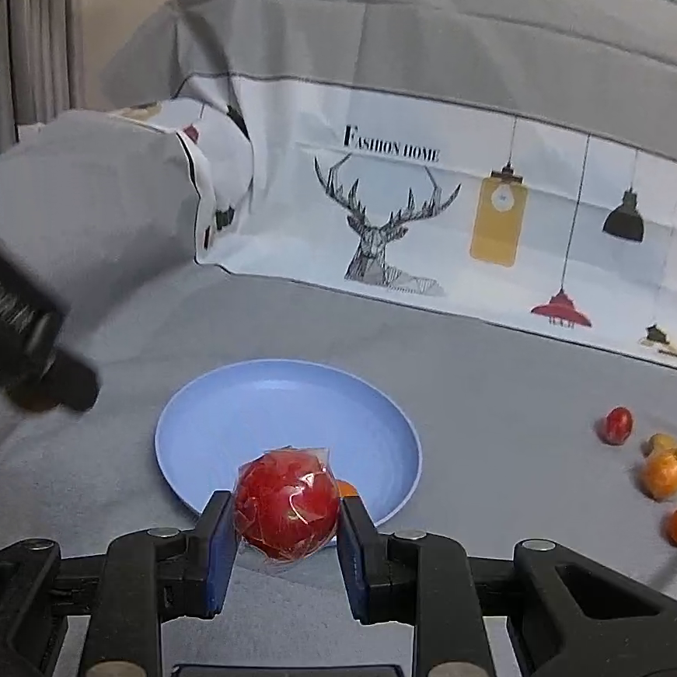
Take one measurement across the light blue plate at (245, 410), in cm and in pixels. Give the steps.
True span ≈ 19.9 cm
Edges: (156, 430), (421, 448)
Span in the image = √((421 - 156)² + (448 - 430)²) = 266 px
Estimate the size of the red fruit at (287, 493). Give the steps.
True span ≈ 2.6 cm
Edges: (287, 449), (287, 560)
Span in the image = 560 - 449 = 111 px
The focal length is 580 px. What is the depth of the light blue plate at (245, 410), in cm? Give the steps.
Depth = focal length · true span / span in the image = 580 · 19.9 / 266 = 43.4 cm
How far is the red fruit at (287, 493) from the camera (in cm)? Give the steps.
Depth = focal length · true span / span in the image = 580 · 2.6 / 111 = 13.6 cm
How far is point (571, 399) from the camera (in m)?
0.525
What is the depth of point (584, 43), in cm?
57.9
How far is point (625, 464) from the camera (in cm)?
45.3
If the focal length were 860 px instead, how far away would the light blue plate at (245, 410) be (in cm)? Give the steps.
Depth = focal length · true span / span in the image = 860 · 19.9 / 266 = 64.3 cm
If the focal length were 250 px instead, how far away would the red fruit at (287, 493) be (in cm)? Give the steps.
Depth = focal length · true span / span in the image = 250 · 2.6 / 111 = 5.9 cm
